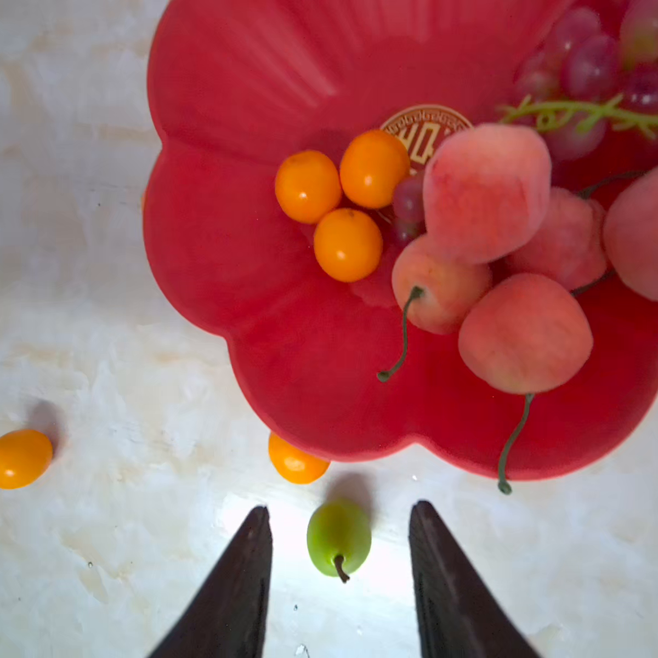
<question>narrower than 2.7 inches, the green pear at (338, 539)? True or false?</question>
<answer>true</answer>
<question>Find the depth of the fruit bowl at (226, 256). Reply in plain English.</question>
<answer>7.0 inches, roughly.</answer>
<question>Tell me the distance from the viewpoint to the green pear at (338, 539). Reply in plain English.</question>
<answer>Roughly 6.6 inches from the viewpoint.</answer>
